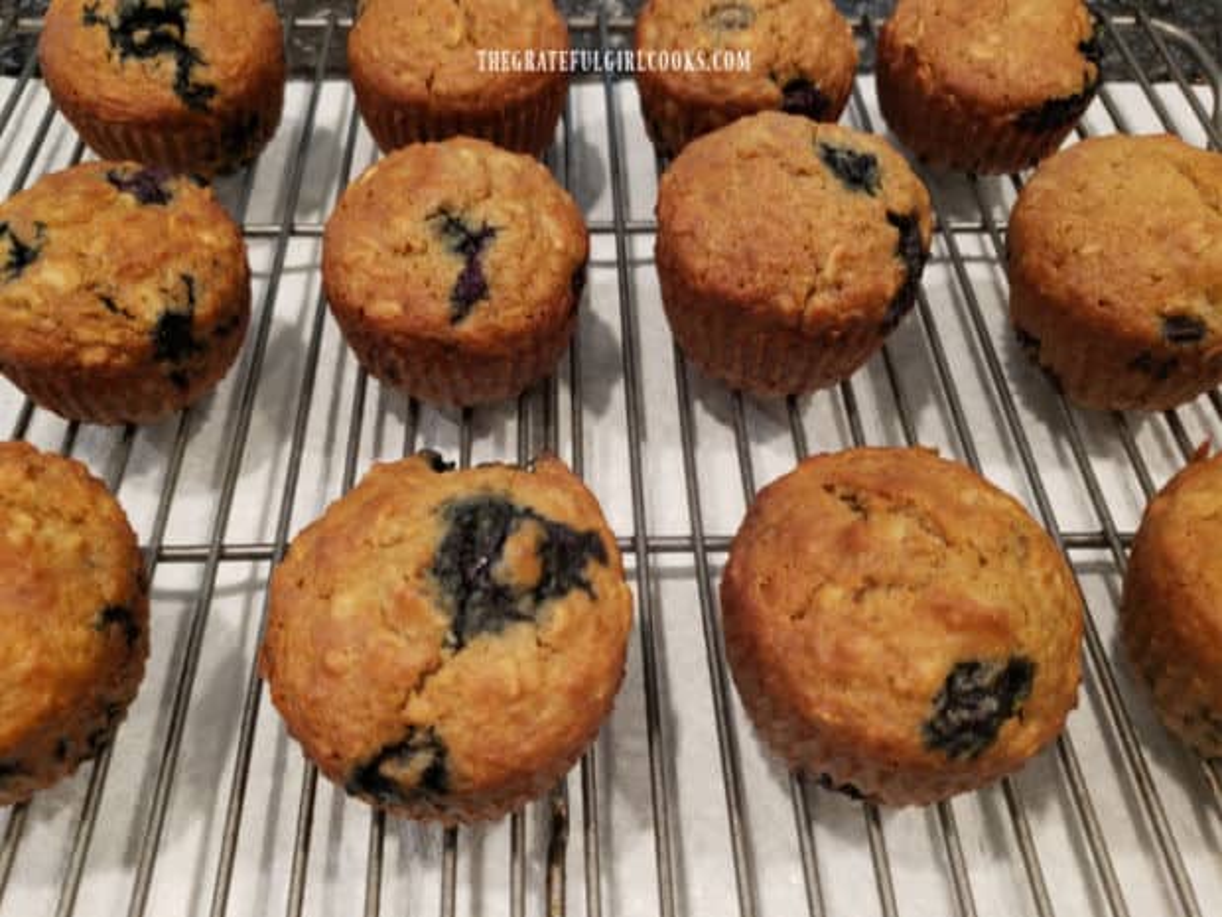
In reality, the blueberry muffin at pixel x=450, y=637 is 0.070 m wide.
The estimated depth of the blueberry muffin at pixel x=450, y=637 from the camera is 0.283 m.
